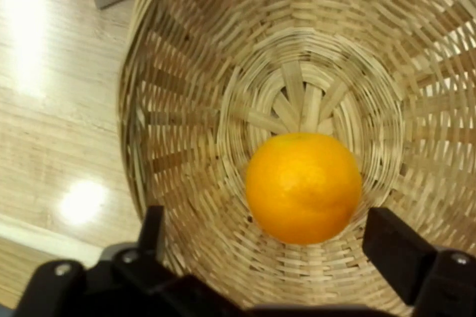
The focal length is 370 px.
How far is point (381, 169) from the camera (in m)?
0.200
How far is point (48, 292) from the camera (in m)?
0.095
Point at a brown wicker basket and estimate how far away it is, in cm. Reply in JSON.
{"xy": [443, 169], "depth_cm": 18.0}
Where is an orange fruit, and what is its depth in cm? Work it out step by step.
Pixel: (303, 189)
Edges: (245, 188), (362, 188)
Size in the image = 362 - 245 = 117 px
Actual size ≈ 5.4 cm
Depth = focal length · actual size / size in the image = 370 · 5.4 / 117 = 17.1 cm
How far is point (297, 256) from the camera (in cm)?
21.3
